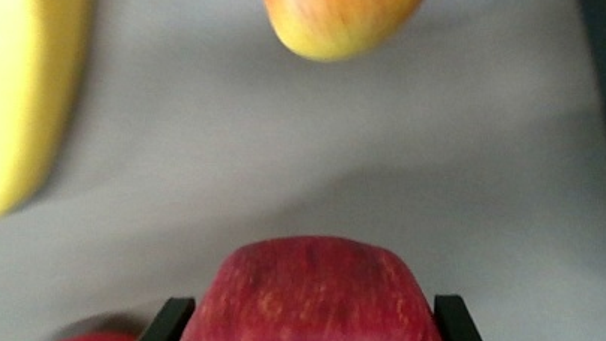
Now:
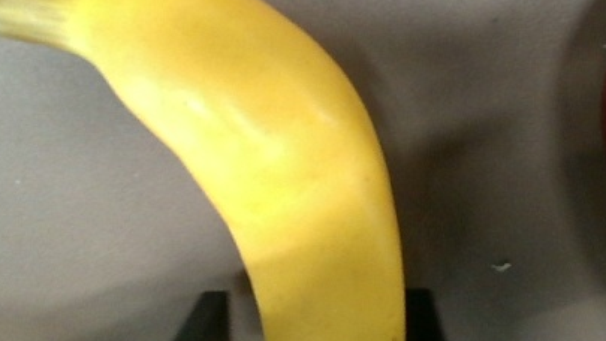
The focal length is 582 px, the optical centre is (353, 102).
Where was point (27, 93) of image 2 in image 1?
out of view
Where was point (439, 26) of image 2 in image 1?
out of view
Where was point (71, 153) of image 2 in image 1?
out of view
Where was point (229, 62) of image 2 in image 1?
out of view
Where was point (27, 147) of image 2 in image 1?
out of view
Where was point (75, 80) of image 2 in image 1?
out of view
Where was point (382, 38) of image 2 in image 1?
out of view
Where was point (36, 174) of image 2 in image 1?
out of view
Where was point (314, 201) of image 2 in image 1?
out of view
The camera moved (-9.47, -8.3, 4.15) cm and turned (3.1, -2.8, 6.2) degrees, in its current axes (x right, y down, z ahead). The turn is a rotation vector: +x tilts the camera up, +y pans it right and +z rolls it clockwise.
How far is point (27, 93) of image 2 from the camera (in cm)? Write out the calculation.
In image 1: out of view, so can't triangulate
Estimated depth ≈ 14.4 cm
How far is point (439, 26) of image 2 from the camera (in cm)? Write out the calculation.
In image 1: out of view, so can't triangulate
Estimated depth ≈ 13.9 cm
